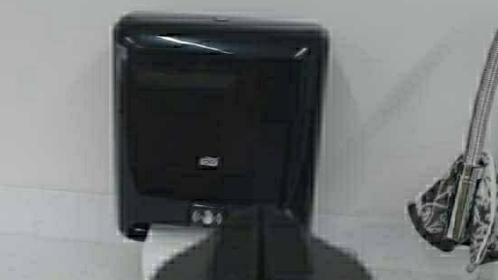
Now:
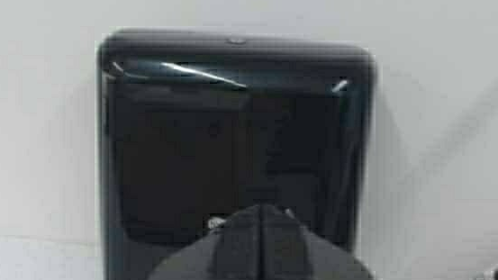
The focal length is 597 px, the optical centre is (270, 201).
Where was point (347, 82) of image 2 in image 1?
[307, 48]
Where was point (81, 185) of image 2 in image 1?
[96, 143]
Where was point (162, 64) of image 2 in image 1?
[165, 38]
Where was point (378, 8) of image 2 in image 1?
out of view
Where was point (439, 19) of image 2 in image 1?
[380, 2]
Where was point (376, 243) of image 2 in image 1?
[338, 186]
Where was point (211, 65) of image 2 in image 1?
[204, 37]
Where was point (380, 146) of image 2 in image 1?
[338, 105]
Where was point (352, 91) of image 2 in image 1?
[310, 55]
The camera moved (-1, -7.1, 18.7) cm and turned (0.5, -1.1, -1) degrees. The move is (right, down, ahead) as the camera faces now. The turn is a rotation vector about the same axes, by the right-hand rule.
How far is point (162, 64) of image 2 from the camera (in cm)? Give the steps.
In image 1: (165, 38)
Lens distortion: small
Without the rotation = (165, 38) rotated by (-0.5, 1.1, 1) degrees = (180, 42)
Shift in y = 42 - 64 = -22 px
Pixels from centre = 42 - 201 = -159 px
Depth = (focal length · move down - pixels from centre · move ahead) / shift = (597 · (-7.1) - (-159) · 18.7) / (-22) = (-4238.7 - (-2973.3)) / (-22) = -1265.4 / (-22) = 57.5 cm
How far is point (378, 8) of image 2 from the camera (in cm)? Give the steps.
In image 1: out of view, so can't triangulate
Depth ≈ 69.6 cm
